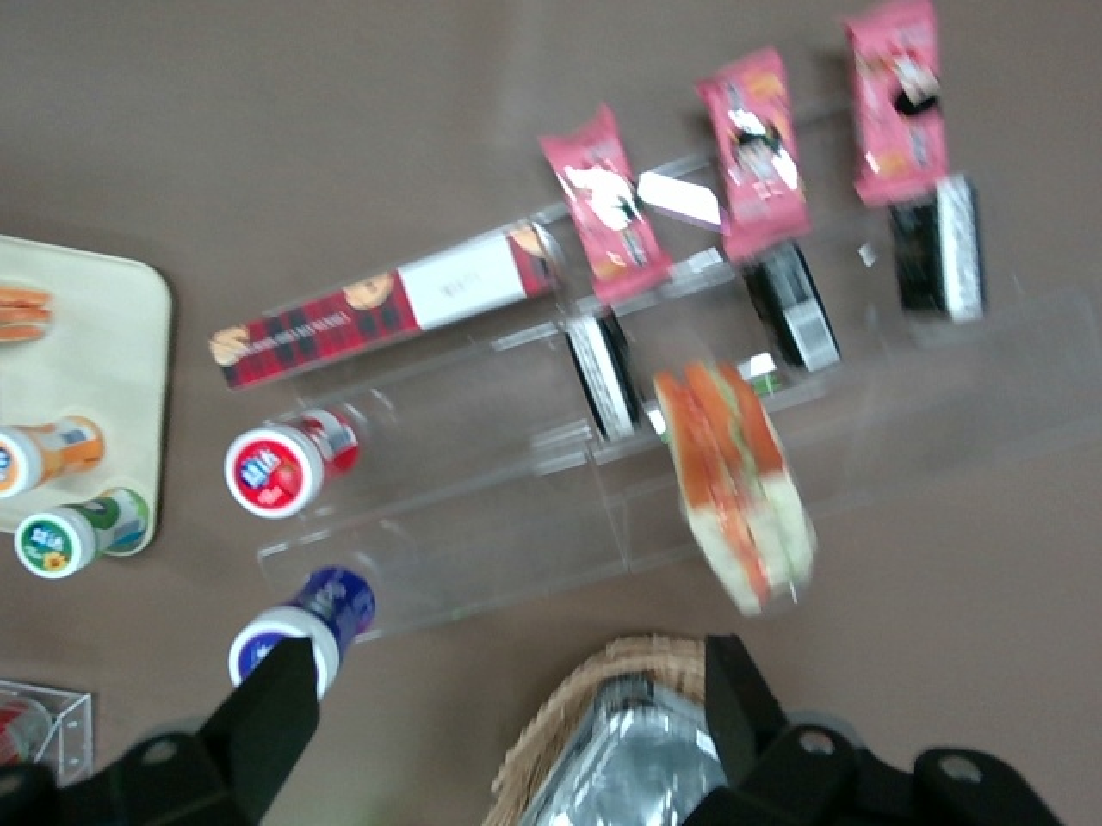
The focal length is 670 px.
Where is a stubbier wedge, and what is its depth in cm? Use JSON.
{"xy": [737, 479], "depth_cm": 30.1}
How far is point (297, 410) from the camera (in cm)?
57.2
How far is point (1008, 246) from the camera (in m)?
0.501
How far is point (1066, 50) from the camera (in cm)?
47.7
